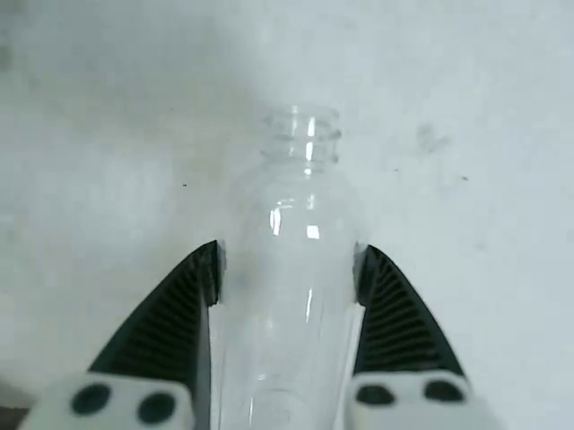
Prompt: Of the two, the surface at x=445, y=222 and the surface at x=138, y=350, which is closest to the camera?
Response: the surface at x=138, y=350

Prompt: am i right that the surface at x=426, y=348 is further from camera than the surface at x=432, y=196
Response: no

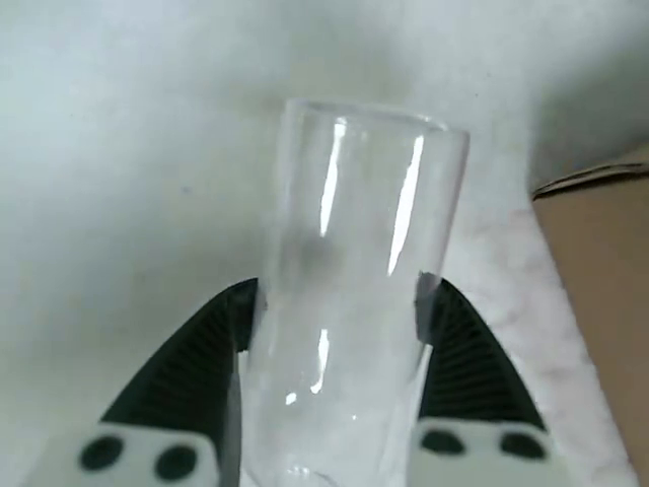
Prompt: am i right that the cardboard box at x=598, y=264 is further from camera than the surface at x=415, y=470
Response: yes

